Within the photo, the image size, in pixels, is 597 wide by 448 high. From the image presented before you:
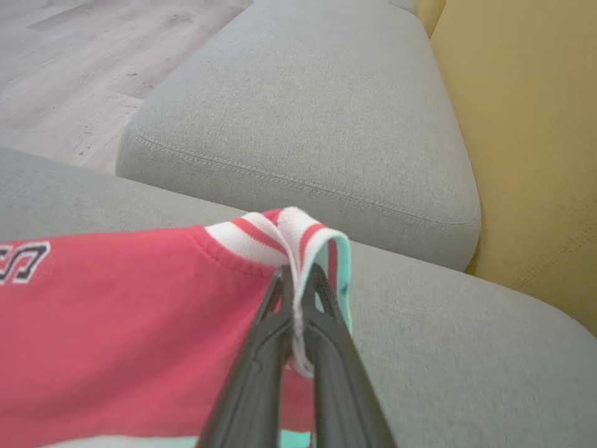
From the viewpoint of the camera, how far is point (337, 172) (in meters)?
0.418

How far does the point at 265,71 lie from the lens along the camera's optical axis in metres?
0.530

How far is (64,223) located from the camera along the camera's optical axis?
0.244 m

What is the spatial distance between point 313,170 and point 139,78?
3.467 feet

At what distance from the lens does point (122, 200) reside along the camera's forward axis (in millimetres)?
285

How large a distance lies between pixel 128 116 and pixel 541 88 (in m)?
1.043

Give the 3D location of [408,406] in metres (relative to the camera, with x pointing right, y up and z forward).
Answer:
(0.076, -0.125, 0.199)

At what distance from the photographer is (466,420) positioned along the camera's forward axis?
0.202m

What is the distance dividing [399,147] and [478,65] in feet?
1.302

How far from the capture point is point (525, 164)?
17.12 inches

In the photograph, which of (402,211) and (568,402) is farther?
(402,211)

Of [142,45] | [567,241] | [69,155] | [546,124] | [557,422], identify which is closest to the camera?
[557,422]

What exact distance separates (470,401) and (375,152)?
32.9cm

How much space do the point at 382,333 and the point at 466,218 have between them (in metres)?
0.278

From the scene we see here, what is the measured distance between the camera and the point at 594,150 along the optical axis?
0.339 m

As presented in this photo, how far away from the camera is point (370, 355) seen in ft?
0.718

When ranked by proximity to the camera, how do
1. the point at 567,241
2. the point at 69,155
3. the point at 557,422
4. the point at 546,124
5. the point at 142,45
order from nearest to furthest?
the point at 557,422 < the point at 567,241 < the point at 546,124 < the point at 69,155 < the point at 142,45

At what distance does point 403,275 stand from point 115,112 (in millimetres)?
1054

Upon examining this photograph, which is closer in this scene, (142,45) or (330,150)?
(330,150)

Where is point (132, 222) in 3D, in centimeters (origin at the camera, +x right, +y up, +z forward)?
(-14.4, 0.1, 26.3)

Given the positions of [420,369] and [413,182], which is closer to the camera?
[420,369]

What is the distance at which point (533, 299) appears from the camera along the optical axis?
338 mm

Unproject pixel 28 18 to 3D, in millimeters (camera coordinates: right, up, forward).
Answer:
(-1177, 899, 1321)
